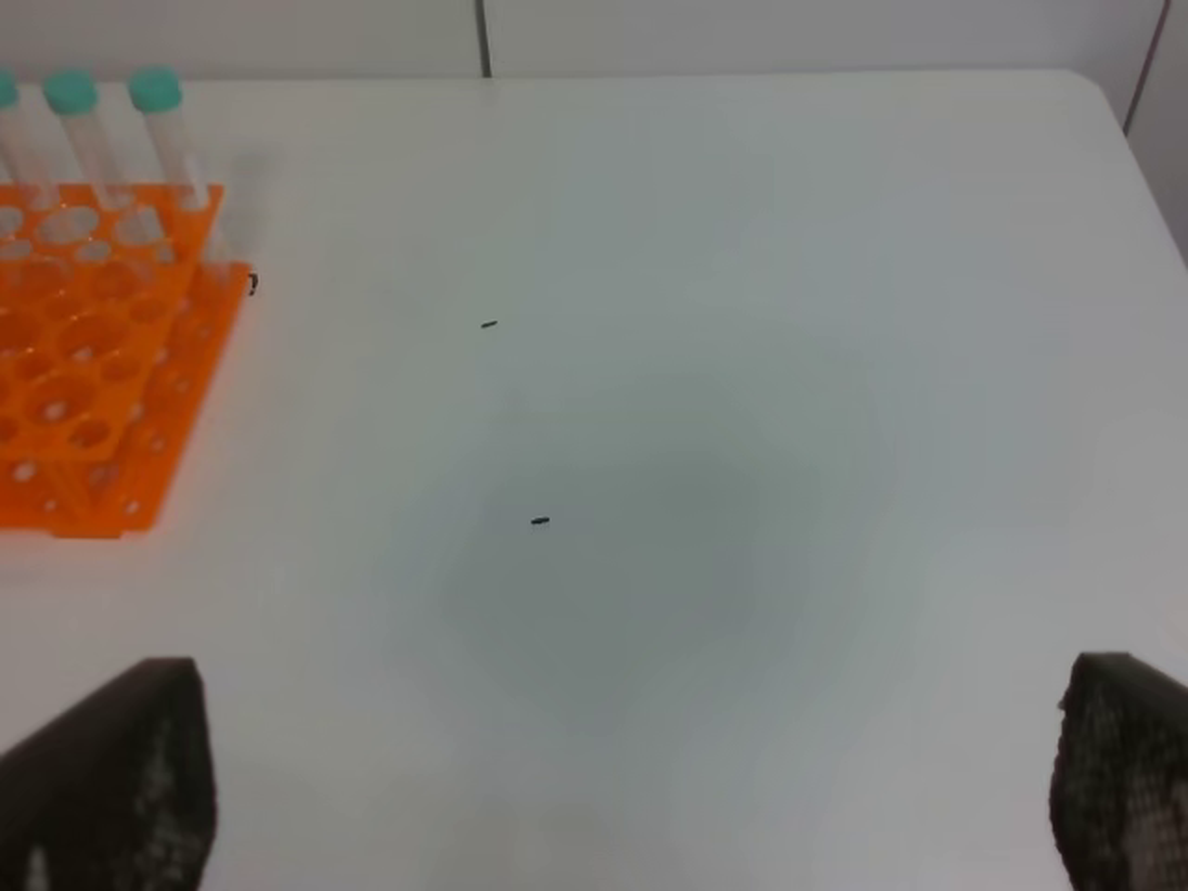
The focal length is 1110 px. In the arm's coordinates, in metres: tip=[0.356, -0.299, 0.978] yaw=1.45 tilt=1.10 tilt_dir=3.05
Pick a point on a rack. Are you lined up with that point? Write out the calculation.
Rack: at (93, 353)
Going straight down, the gripper lands: below the image
Gap right in the image: about -0.224 m
Gap up in the image: about 0.289 m
Image right, in the arm's axes = (cos(yaw), sin(yaw)) = (cos(1.45), sin(1.45)) = (0.121, 0.993)
Image up, in the arm's axes = (-sin(yaw), cos(yaw)) = (-0.993, 0.121)
Move = gap right * image right + gap up * image up = -0.224 * (0.121, 0.993) + 0.289 * (-0.993, 0.121) = (-0.314, -0.187) m
Target = tip + move = (0.356, -0.299) + (-0.314, -0.187) = (0.042, -0.486) m
Length of the move = sqrt((-0.314)^2 + (-0.187)^2) = 0.365 m
Lined up (within 0.02 m)? 0.365 >= 0.02, so no
